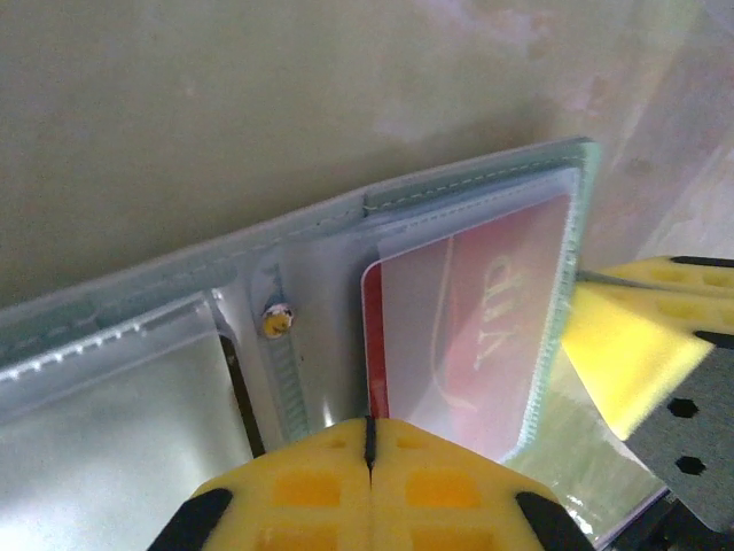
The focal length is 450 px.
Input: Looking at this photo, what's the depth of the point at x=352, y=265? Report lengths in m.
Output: approximately 0.072 m
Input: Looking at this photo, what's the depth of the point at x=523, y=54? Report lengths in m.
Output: approximately 0.094 m
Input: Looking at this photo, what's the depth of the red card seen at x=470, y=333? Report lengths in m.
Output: approximately 0.095 m
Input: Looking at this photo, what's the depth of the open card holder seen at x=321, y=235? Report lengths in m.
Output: approximately 0.068 m
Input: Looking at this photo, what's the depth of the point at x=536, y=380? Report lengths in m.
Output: approximately 0.124 m
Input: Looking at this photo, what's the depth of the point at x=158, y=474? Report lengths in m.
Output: approximately 0.068 m
